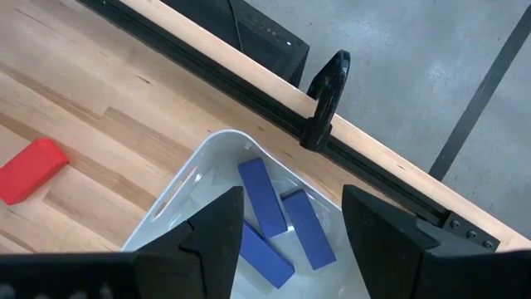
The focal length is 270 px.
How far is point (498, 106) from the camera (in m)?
1.203
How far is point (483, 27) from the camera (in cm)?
120.4
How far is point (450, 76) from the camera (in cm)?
119.1
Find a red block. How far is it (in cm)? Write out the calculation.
Location: (41, 159)
Endpoints: (16, 156), (40, 185)
Size in pixels = sqrt((40 - 16)**2 + (185 - 156)**2) = 38 px
Actual size ~ 3.4 cm
Distance from the camera = focal length * actual size / size in pixels = 270 * 3.4 / 38 = 24.2 cm
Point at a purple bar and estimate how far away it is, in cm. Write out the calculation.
Location: (297, 204)
Endpoints: (292, 194), (325, 265)
Size in pixels = sqrt((325 - 292)**2 + (265 - 194)**2) = 78 px
Actual size ~ 7.9 cm
Distance from the camera = focal length * actual size / size in pixels = 270 * 7.9 / 78 = 27.3 cm
